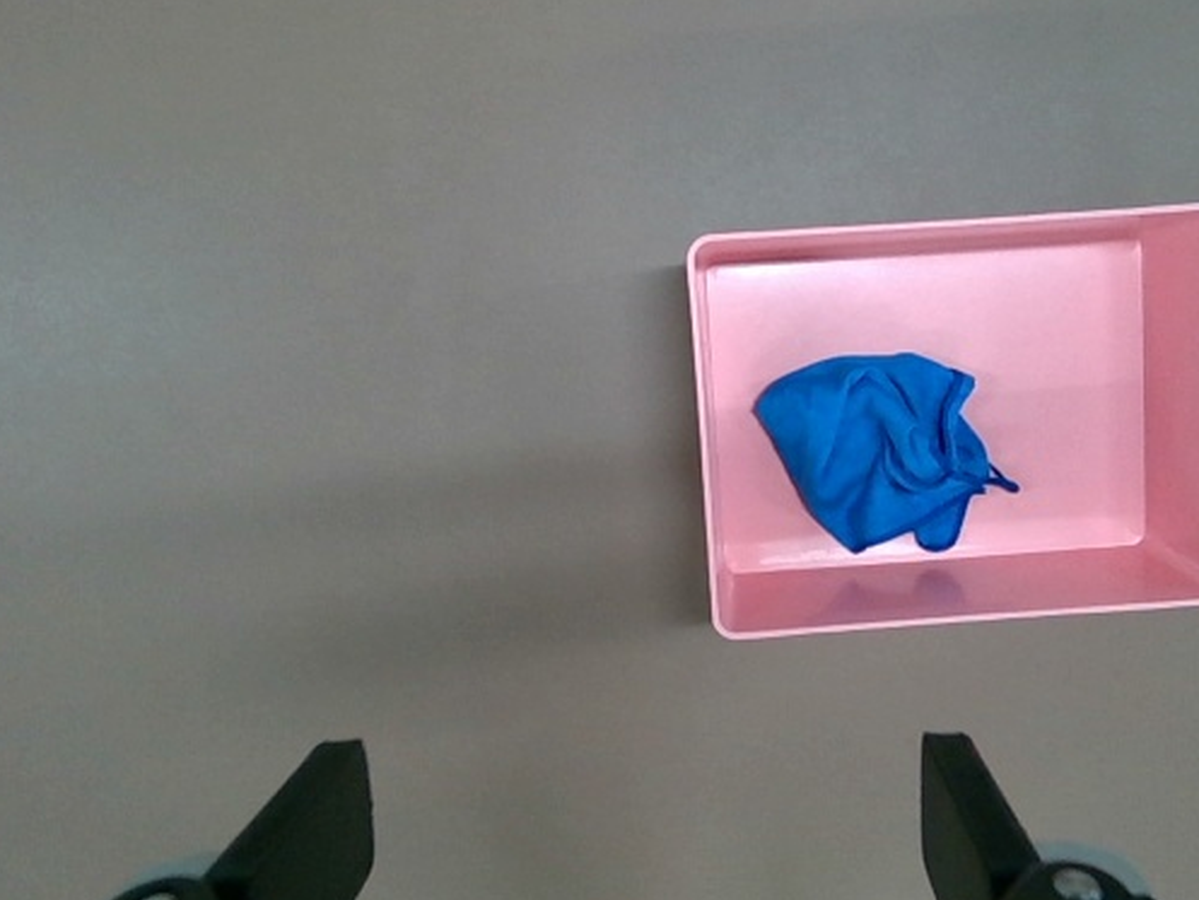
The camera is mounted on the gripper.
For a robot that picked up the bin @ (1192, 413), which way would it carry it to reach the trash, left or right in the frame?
left
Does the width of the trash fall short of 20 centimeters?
yes
